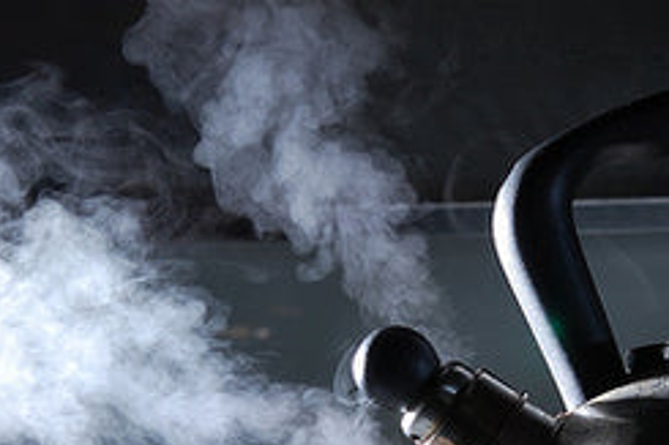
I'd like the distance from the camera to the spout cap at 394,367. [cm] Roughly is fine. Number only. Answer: 80
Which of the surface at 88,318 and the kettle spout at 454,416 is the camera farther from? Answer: surface at 88,318
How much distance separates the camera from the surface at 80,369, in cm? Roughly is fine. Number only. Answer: 111
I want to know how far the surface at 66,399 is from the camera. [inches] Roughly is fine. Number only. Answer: 44
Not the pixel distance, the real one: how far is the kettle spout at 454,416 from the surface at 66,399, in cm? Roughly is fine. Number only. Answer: 34
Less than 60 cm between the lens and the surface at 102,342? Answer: nope
